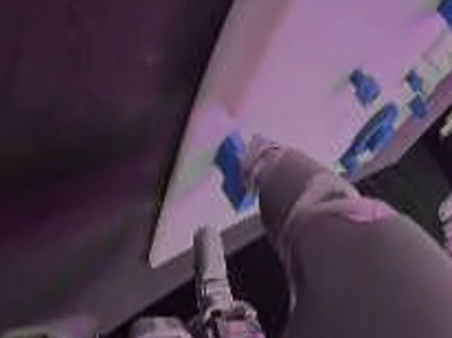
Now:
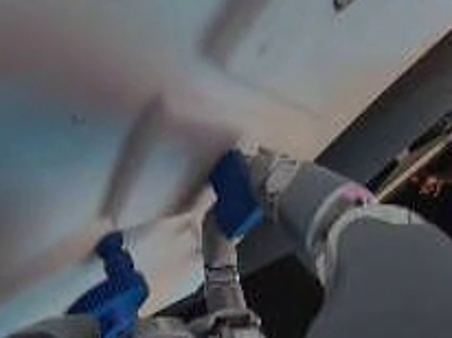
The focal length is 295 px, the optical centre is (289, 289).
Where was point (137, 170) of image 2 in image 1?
[447, 36]
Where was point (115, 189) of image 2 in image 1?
[435, 43]
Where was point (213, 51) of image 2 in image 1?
out of view
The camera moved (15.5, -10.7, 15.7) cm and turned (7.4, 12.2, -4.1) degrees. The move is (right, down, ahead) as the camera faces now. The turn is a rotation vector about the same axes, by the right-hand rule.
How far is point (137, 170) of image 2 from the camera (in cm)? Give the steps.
Same point in image 1: (447, 36)
Lens distortion: too large to triangulate
Estimated depth ≈ 9.1 cm
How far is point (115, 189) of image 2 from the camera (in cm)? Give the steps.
Same point in image 1: (435, 43)
Lens distortion: too large to triangulate
Estimated depth ≈ 9.5 cm
